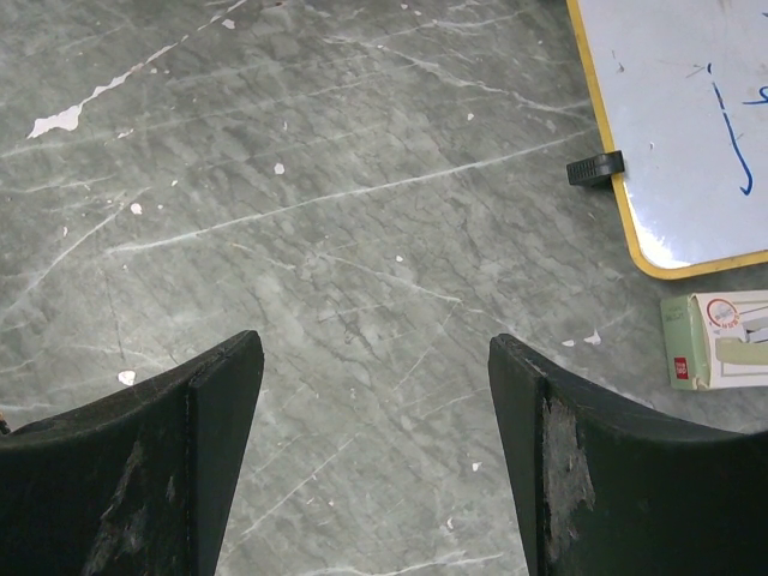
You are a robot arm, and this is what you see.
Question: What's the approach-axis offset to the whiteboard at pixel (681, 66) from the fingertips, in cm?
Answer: 18.5 cm

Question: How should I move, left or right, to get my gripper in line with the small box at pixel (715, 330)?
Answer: right

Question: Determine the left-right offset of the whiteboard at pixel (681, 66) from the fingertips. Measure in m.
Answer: 0.167 m to the right

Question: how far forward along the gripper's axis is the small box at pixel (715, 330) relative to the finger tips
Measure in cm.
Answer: 6.3 cm

